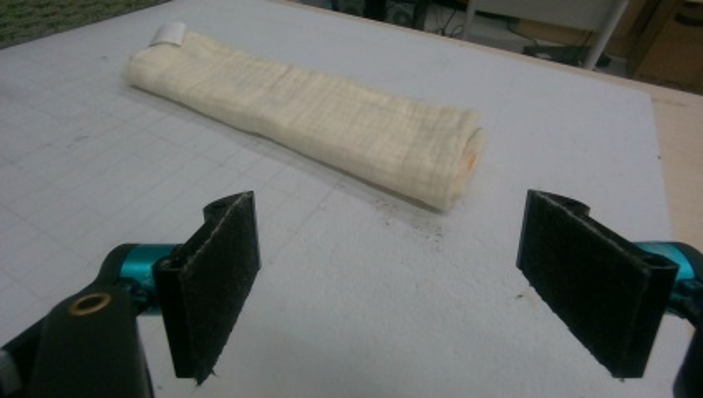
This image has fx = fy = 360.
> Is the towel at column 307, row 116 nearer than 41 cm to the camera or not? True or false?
true
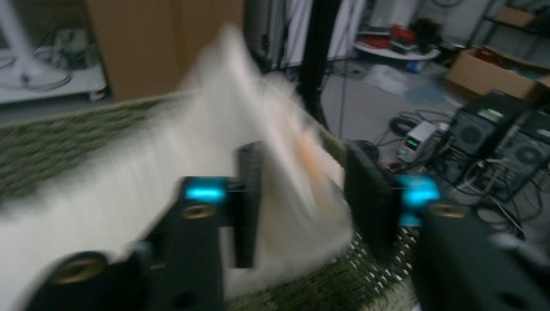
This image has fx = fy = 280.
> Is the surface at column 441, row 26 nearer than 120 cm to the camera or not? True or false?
false
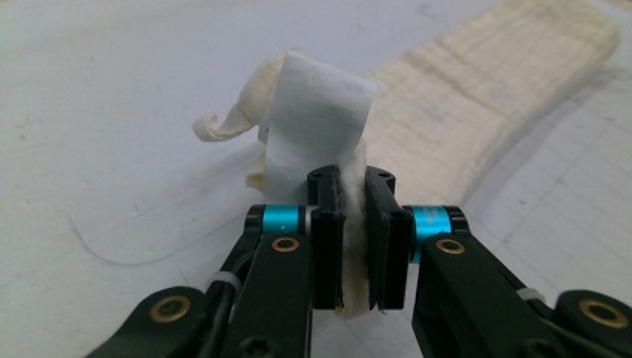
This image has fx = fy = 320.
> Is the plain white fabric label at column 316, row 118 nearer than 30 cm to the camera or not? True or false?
true
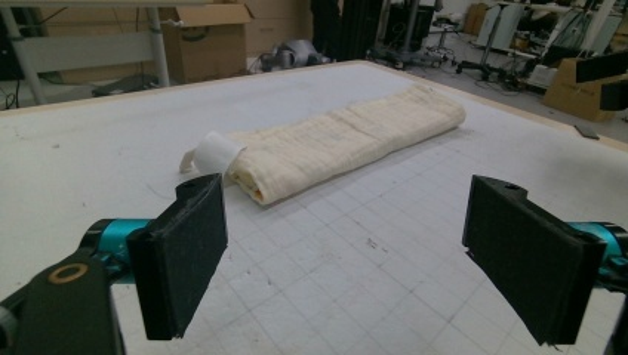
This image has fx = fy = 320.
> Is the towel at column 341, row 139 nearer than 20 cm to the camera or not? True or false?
false
